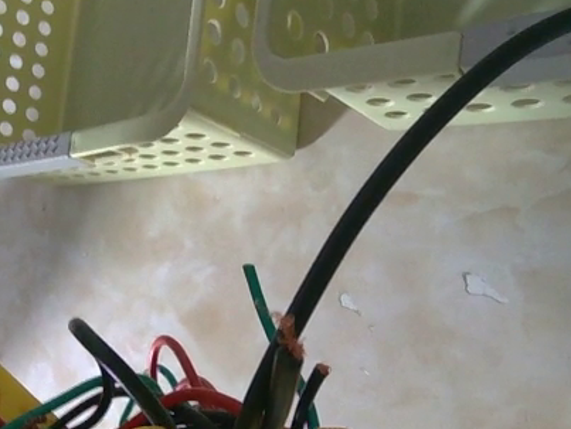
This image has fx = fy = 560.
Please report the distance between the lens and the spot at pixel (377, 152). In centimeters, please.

24.0

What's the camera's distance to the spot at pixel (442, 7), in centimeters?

23.4

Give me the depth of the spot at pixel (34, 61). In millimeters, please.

354

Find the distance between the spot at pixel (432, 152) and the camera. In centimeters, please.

22.7

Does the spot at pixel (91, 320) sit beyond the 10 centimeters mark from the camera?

yes

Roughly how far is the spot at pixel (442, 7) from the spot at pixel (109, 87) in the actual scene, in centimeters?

20.5

